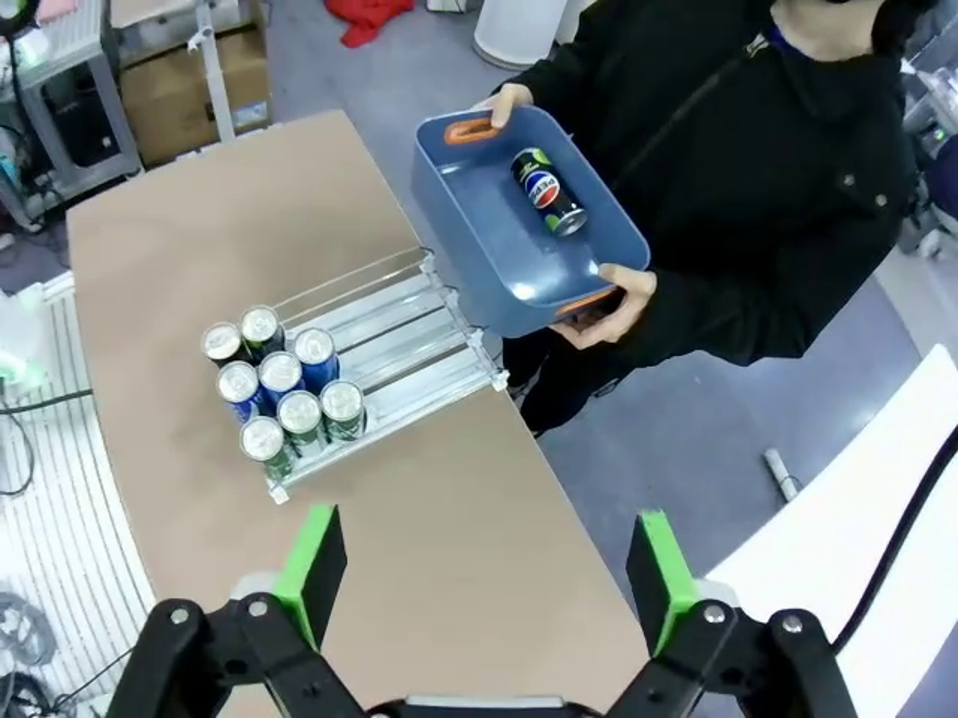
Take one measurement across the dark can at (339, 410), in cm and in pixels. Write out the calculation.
Real size ≈ 4.8 cm
Edge pixels: (323, 413), (363, 408)
Size in the image = √((363 - 323)² + (413 - 408)²) = 40 px
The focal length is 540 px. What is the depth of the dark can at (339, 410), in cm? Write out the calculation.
Distance = focal length × real size / size in the image = 540 × 4.8 / 40 = 64.8 cm
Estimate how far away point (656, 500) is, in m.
1.763
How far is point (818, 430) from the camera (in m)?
2.005
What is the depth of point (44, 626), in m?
0.625
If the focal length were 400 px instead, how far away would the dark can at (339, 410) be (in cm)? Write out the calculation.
Distance = focal length × real size / size in the image = 400 × 4.8 / 40 = 48.0 cm
